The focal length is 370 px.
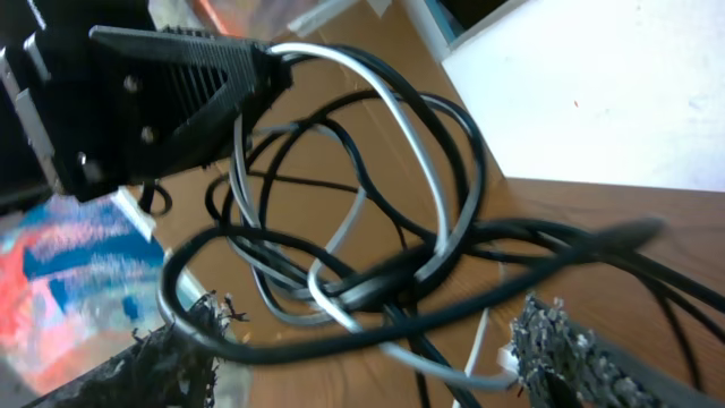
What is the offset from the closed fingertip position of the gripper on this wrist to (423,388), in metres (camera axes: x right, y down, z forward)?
(0.087, 0.216, 0.398)

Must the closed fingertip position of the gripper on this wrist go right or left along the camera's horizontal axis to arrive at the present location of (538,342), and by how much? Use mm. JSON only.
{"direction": "right", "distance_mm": 38}

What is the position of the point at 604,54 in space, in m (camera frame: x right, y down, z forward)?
(0.359, -0.215, 0.532)

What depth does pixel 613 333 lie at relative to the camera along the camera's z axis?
1.318 ft

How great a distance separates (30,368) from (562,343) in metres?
1.193

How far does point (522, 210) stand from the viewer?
0.774 metres

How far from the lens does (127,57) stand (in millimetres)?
148

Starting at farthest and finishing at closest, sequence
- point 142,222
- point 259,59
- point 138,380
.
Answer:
point 142,222 > point 259,59 > point 138,380

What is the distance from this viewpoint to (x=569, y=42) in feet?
1.879

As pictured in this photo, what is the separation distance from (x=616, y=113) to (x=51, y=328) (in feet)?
4.081

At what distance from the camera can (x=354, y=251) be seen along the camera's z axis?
948mm

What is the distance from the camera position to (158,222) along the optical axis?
860 millimetres

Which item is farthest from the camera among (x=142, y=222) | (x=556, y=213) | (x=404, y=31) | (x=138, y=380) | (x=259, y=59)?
(x=404, y=31)

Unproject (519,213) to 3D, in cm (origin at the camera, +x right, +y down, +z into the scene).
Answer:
(33.5, 2.5, 76.6)

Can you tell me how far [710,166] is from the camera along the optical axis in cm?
48.6

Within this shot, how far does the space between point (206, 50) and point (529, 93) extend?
2.367 feet

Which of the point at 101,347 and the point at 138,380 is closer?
the point at 138,380

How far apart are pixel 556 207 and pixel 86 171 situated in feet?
2.420

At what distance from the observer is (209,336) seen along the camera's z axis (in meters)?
0.088

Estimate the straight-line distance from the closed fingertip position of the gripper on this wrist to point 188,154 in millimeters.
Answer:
108

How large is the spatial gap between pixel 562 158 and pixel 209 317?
80.2cm

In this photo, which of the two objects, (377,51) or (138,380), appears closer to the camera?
(138,380)

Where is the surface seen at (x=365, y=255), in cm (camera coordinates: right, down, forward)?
(1.7, 13.9, 95.3)

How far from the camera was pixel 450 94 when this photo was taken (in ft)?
3.104

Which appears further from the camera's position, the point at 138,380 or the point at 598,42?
the point at 598,42

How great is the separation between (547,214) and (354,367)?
457mm

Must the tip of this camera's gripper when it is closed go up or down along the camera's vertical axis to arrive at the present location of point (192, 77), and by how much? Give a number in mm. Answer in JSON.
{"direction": "up", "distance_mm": 83}
